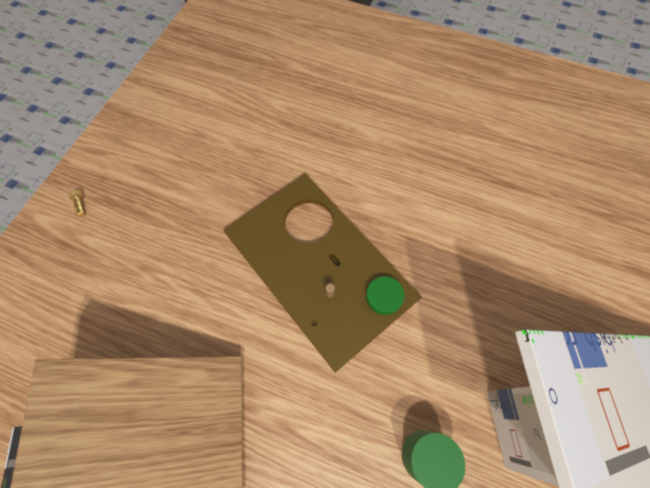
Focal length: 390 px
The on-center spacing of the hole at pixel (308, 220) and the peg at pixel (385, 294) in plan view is 10.6 cm.
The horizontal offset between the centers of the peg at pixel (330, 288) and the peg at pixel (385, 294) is 5.0 cm.
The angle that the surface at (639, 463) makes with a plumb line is 55°.
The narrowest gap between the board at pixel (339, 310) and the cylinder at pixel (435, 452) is 7.7 cm.
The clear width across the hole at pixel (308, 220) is 5.0 cm.
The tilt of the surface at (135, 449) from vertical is 58°.
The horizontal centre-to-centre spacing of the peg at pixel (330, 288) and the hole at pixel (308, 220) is 7.9 cm.
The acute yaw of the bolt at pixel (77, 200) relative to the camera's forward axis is 23°.
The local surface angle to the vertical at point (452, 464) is 90°.
